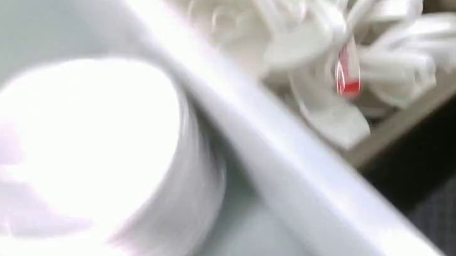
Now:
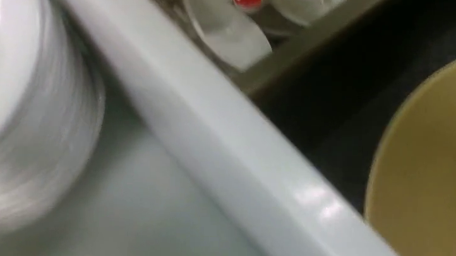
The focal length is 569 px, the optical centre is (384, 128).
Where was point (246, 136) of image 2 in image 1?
[353, 208]
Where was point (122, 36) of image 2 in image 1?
[248, 125]
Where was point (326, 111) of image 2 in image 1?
[420, 182]
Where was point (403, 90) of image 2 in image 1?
out of view
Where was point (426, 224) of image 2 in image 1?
out of view
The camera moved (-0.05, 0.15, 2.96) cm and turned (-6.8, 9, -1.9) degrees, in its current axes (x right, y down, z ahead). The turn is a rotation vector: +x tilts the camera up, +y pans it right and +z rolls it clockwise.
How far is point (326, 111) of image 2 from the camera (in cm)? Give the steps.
Same point in image 1: (420, 182)
Lens distortion: small
With the camera's turn undone = (420, 182) rotated by (6.8, -9, 1.9) degrees = (330, 114)
Shift in x = 330 - 326 = 4 px, too small to triangulate
Depth ≈ 40.2 cm
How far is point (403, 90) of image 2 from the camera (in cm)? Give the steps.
Same point in image 1: out of view, so can't triangulate
Depth ≈ 41.2 cm
